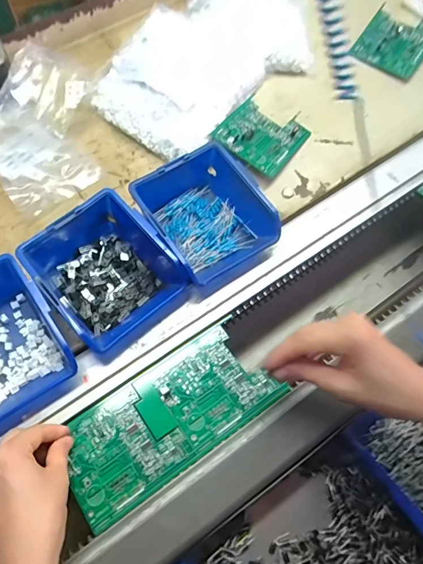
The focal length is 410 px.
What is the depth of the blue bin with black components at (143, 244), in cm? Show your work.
Opposite edges: (64, 215), (149, 329)
Physical size ~ 14.7 cm
Size in pixels = sqrt((149 - 64)**2 + (329 - 215)**2) = 142 px
Depth = focal length * physical size / size in pixels = 410 * 14.7 / 142 = 42.4 cm
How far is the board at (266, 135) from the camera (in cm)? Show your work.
Opposite edges: (231, 113), (292, 156)
Physical size ~ 9.7 cm
Size in pixels = sqrt((292 - 231)**2 + (156 - 113)**2) = 75 px
Depth = focal length * physical size / size in pixels = 410 * 9.7 / 75 = 53.0 cm
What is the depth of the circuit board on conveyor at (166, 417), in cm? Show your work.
Opposite edges: (90, 530), (285, 383)
Physical size ~ 23.4 cm
Size in pixels = sqrt((285 - 90)**2 + (530 - 383)**2) = 244 px
Depth = focal length * physical size / size in pixels = 410 * 23.4 / 244 = 39.3 cm
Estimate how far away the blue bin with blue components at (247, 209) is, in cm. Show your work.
Opposite edges: (174, 159), (248, 270)
Physical size ~ 14.6 cm
Size in pixels = sqrt((248 - 174)**2 + (270 - 159)**2) = 133 px
Depth = focal length * physical size / size in pixels = 410 * 14.6 / 133 = 45.0 cm
